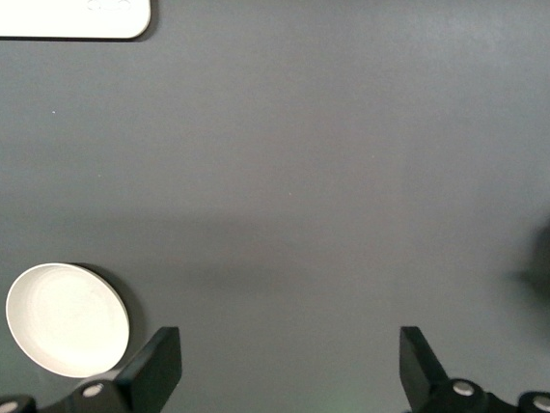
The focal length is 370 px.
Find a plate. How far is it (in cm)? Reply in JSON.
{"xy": [68, 321], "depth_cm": 60.3}
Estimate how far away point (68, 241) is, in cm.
57.5
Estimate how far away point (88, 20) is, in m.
0.489
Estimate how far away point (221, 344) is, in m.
0.598
